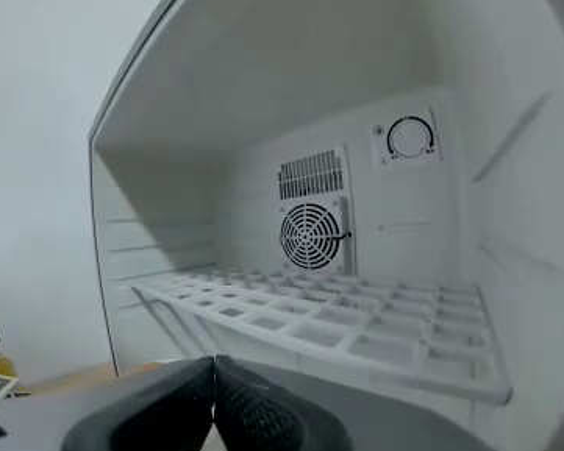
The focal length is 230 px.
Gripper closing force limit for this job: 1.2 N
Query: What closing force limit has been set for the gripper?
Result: 1.2 N
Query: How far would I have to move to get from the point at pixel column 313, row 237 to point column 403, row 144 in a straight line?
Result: Close to 0.134 metres.
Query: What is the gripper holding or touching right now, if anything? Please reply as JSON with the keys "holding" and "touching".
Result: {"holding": null, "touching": null}
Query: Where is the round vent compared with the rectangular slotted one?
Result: The round vent is directly under the rectangular slotted one.
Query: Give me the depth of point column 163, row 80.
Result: Somewhere near 0.153 metres.
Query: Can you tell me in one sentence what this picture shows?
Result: A gripper's dark fingertips are in front of the open, white interior of what looks like a small fridge, with a slatted shelf, a round fan vent and a dial on the back wall.
